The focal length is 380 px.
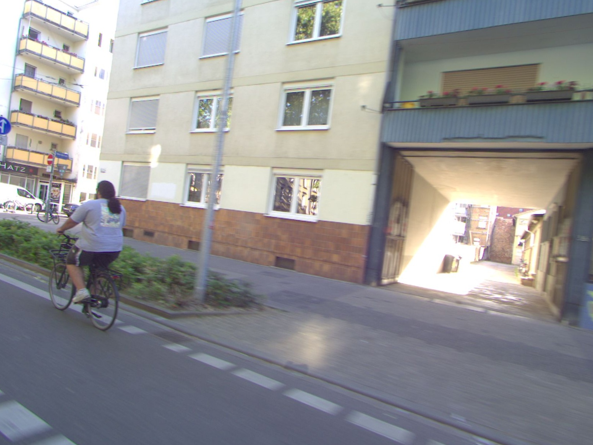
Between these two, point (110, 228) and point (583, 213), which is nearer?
point (110, 228)

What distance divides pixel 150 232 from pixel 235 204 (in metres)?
4.53

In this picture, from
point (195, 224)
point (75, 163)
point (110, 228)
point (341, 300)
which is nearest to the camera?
point (110, 228)

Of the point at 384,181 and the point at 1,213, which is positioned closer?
the point at 384,181

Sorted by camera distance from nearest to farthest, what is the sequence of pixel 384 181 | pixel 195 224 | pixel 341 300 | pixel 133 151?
pixel 341 300 < pixel 384 181 < pixel 195 224 < pixel 133 151

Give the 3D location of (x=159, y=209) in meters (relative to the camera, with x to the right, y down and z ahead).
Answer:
(-5.56, -0.49, 15.17)

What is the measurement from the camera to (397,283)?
484 inches

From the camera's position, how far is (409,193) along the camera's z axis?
12186 millimetres

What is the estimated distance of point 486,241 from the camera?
2438 inches

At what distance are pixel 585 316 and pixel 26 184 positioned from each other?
36566 mm

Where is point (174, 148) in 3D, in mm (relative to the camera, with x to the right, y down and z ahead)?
(-4887, -2814, 15031)

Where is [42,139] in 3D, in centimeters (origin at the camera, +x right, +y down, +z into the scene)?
(-2133, -668, 3147)

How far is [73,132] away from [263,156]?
26354 millimetres

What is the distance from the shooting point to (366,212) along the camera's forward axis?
1090cm

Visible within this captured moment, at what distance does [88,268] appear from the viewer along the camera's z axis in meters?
4.81

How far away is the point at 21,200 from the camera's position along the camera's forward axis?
2852cm

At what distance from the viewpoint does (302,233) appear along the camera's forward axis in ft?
38.8

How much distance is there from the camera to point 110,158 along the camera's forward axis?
16991 millimetres

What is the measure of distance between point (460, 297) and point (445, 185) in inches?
231

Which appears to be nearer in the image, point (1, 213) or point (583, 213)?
point (583, 213)

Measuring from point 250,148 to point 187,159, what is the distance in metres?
2.98

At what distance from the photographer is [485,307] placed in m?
9.47

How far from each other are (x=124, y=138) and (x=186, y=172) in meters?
4.26
